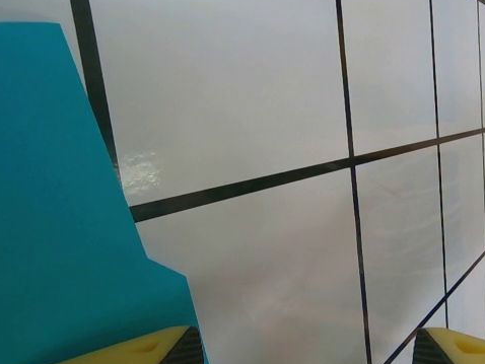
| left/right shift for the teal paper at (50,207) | Left: 0.050 m |
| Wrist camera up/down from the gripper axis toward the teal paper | Up |
